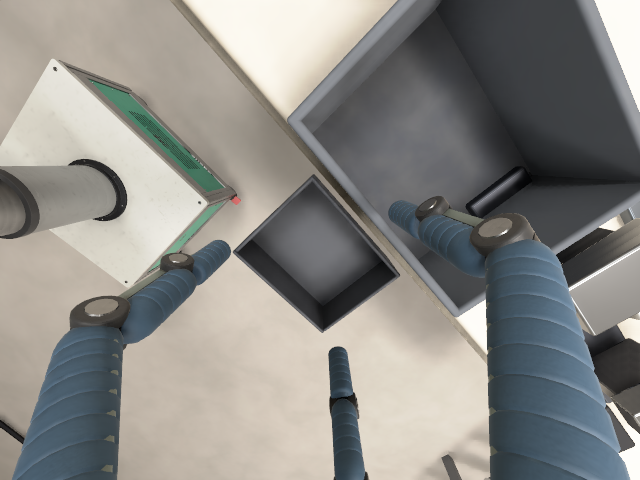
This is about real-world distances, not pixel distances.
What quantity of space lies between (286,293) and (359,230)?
0.109 metres

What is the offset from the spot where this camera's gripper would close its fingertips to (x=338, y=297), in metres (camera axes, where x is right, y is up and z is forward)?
(0.025, -0.048, 0.130)

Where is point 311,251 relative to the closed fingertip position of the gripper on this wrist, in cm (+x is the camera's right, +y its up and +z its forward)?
(-1.0, 1.3, 11.6)

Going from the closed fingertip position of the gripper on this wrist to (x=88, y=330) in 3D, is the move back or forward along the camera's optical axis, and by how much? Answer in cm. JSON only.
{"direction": "back", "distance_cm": 9.6}

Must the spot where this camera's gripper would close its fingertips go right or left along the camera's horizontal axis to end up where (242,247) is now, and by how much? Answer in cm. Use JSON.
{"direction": "left", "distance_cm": 7.9}

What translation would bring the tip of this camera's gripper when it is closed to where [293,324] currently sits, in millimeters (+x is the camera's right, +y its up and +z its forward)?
(-151, -456, 1122)

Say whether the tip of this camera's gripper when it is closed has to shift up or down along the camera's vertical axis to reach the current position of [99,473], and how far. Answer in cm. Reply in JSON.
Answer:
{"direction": "down", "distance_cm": 2.0}

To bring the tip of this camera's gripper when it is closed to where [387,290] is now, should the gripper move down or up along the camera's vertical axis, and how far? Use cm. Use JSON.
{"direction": "down", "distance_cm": 24.5}

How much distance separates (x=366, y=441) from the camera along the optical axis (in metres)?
1.613

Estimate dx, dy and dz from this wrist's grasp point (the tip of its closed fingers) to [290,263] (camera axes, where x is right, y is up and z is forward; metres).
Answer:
(-0.037, -0.003, 0.122)

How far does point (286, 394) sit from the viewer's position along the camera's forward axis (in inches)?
57.70

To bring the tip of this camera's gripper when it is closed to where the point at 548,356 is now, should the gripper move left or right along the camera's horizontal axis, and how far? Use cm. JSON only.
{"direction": "right", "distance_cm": 4.1}

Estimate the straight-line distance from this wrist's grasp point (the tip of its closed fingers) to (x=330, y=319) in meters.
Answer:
0.125

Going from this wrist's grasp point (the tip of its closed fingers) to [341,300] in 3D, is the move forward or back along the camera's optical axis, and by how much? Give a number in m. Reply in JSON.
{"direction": "forward", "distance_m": 0.119}

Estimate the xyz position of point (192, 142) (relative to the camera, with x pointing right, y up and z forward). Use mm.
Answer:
(-554, 424, 978)

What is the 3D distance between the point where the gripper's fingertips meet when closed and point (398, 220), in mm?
70

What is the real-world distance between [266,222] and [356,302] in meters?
0.134

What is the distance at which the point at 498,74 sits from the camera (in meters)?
0.207

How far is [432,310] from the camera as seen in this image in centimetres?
125.2

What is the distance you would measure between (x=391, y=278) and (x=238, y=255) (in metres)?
0.164
